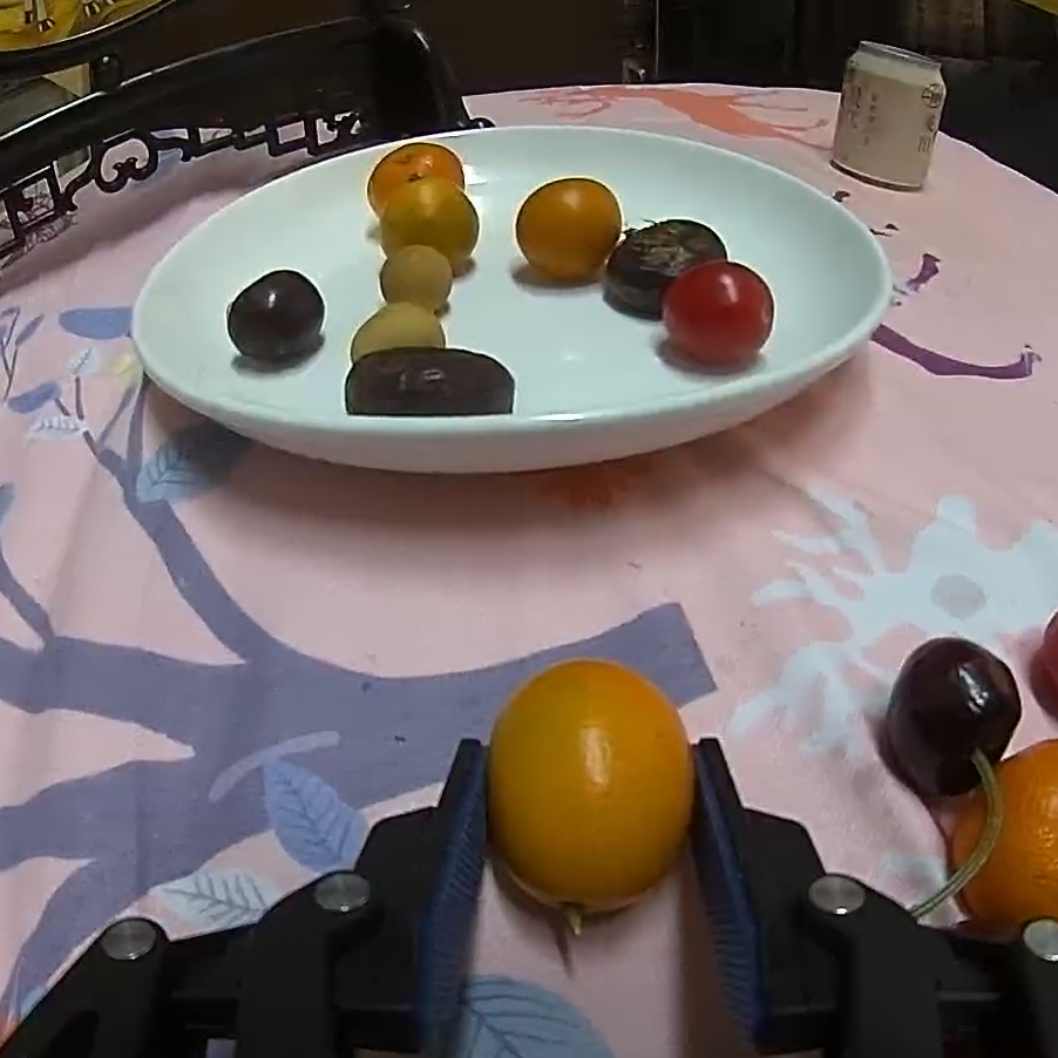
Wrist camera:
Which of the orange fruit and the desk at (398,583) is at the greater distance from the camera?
the desk

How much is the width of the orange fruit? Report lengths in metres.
0.031 m

